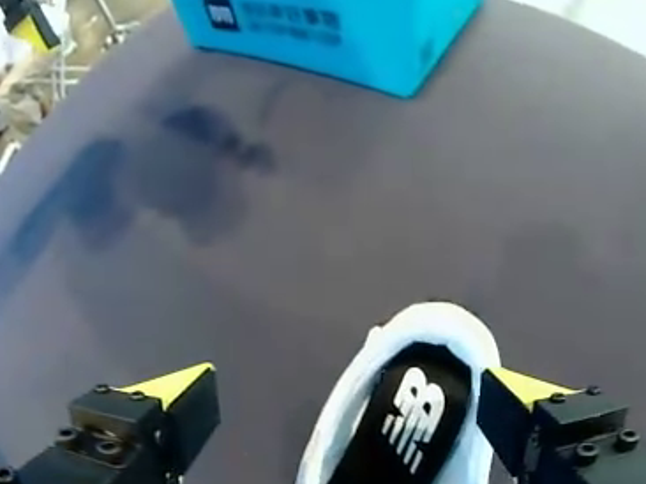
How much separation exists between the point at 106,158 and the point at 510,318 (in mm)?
485

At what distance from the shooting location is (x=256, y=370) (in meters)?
0.271

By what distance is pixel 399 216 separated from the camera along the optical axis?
310mm

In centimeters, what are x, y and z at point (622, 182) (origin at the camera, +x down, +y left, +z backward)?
(-6.0, -30.3, -28.5)

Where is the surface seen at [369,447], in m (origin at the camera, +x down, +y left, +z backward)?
(0.122, -0.026, -0.196)

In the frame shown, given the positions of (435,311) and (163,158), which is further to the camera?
(163,158)

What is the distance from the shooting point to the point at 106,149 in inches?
16.73

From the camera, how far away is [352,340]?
271mm

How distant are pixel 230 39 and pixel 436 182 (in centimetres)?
33.9

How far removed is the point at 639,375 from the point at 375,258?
253mm

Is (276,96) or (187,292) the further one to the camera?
(276,96)

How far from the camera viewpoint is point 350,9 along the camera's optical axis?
11.95 inches

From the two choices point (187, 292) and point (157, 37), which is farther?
point (157, 37)

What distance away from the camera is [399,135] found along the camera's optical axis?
350mm

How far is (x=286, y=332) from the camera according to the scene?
0.282 metres

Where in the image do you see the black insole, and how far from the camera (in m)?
[382,481], 0.186 m

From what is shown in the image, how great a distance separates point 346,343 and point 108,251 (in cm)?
26.5

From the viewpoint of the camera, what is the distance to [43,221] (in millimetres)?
393
